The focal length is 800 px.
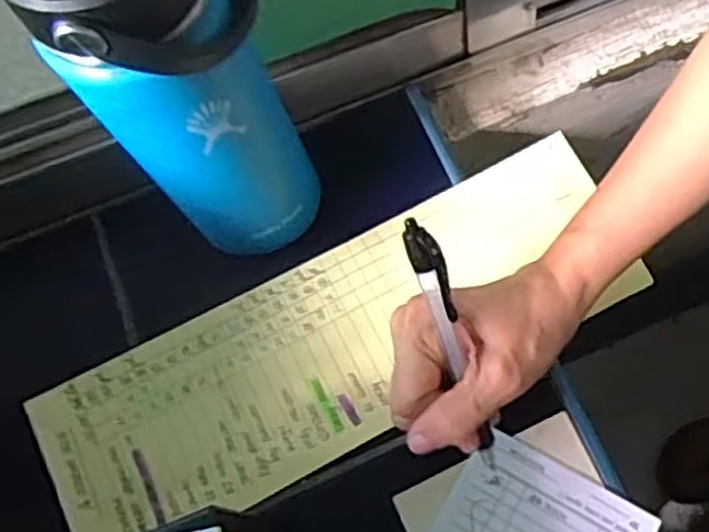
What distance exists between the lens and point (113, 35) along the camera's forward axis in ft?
0.965

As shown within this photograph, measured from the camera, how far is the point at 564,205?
45.5cm

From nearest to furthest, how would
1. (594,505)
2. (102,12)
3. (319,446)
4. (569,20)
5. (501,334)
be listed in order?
(102,12) < (501,334) < (594,505) < (319,446) < (569,20)

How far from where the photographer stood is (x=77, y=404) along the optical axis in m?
0.460

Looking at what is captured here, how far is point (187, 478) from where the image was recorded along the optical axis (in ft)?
1.431

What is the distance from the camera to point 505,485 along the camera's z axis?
0.403 meters

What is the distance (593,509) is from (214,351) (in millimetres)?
220

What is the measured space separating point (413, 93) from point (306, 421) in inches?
8.22

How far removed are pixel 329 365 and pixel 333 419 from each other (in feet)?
0.097

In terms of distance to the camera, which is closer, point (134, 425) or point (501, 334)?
point (501, 334)

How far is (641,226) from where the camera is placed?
0.364 meters

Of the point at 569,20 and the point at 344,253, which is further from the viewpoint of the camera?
the point at 569,20

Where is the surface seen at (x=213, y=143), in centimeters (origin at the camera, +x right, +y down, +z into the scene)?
(-5.9, -5.3, 36.7)

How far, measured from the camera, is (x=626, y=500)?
0.387m

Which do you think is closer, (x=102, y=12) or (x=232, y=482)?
(x=102, y=12)

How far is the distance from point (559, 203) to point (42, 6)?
0.281 m

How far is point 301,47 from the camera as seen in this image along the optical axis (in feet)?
1.518

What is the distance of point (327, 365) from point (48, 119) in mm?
206

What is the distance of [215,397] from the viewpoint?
1.476ft

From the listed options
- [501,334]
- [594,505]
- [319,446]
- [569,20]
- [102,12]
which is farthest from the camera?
[569,20]

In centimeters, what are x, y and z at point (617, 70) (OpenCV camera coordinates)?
(17.5, -13.0, 51.1)

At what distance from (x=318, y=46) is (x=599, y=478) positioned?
283mm

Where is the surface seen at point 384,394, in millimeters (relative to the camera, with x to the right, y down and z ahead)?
(18, 69, 433)
